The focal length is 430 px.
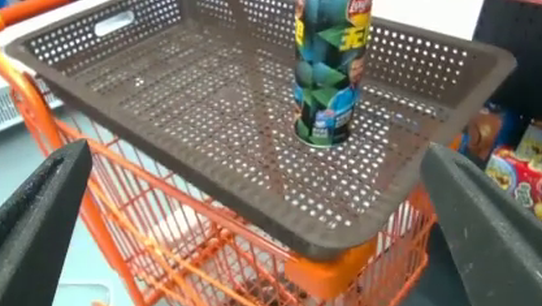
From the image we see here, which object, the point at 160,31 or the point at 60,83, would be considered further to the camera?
the point at 160,31

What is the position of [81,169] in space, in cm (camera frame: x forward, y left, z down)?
(11.2, 5.1, 0.4)

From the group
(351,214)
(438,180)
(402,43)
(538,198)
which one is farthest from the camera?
(538,198)

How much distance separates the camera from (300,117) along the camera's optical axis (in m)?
0.506

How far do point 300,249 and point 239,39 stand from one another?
1.511 ft

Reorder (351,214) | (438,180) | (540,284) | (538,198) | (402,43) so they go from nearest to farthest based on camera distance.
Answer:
1. (540,284)
2. (438,180)
3. (351,214)
4. (402,43)
5. (538,198)

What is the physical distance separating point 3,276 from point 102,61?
0.656 m

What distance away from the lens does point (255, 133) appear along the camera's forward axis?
54.4 cm

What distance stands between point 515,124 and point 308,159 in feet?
1.704

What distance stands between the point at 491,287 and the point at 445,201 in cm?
2.7

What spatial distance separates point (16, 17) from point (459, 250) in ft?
2.220

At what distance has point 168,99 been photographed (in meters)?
0.599

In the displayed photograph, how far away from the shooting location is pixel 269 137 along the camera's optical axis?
53.7 cm

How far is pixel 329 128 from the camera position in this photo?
0.498 meters

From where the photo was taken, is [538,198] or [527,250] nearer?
[527,250]

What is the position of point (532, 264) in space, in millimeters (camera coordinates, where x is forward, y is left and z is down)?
(87, -50, 22)

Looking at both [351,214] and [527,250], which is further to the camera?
[351,214]

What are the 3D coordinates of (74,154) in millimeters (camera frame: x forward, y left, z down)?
(111, 52, 0)

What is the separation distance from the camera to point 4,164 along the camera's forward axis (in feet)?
5.304

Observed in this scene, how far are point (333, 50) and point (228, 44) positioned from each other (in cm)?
30.4

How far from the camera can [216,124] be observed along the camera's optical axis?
1.835 feet

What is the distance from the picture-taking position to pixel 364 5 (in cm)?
41.3

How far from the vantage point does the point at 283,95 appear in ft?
1.966
